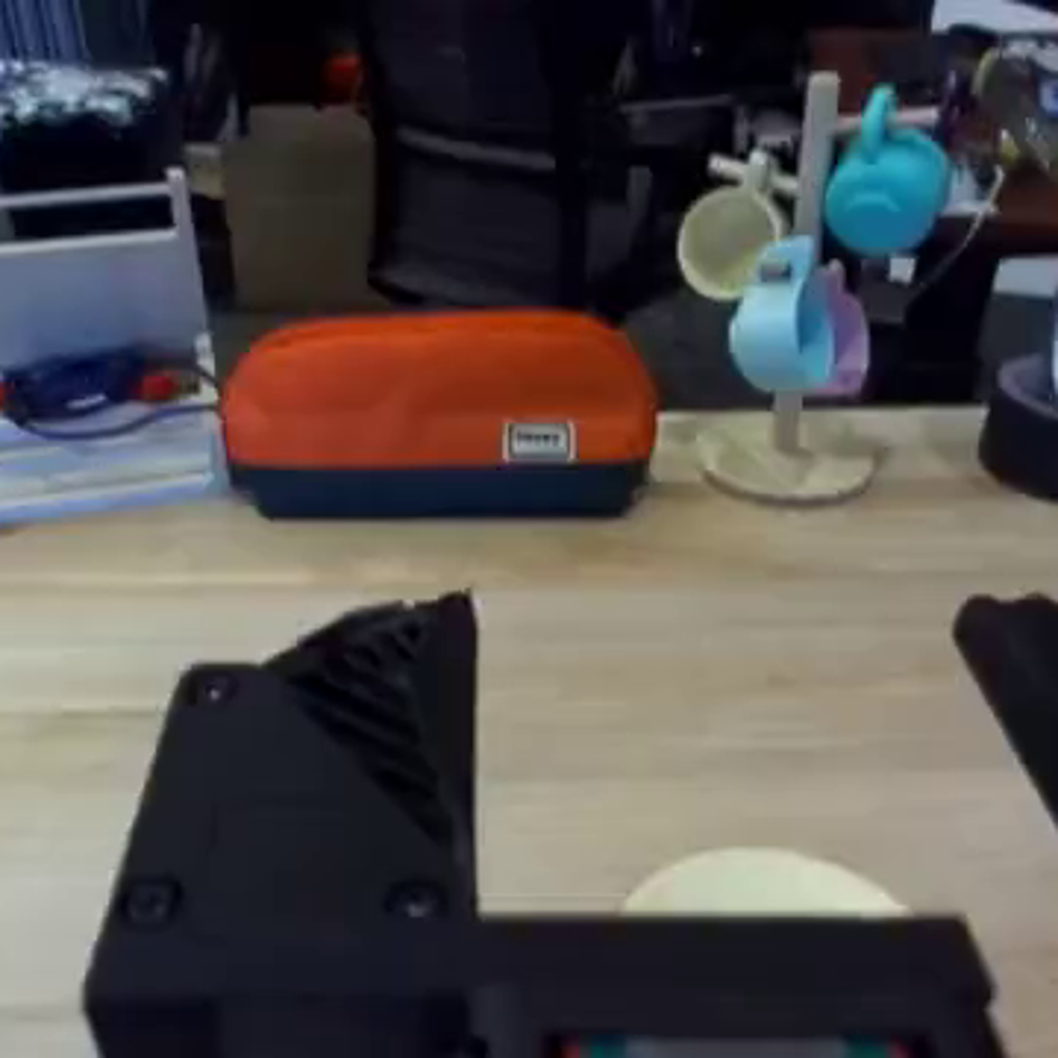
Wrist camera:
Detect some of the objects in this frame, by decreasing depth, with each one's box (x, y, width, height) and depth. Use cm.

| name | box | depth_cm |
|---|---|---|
| black office chair | [356, 0, 376, 320] | 186.2 |
| colored mug | [676, 150, 112, 150] | 56.4 |
| orange pencil case | [223, 312, 435, 205] | 55.8 |
| colored mug | [729, 235, 106, 159] | 52.8 |
| colored mug | [823, 85, 129, 171] | 51.0 |
| cream round disc | [623, 849, 282, 68] | 36.5 |

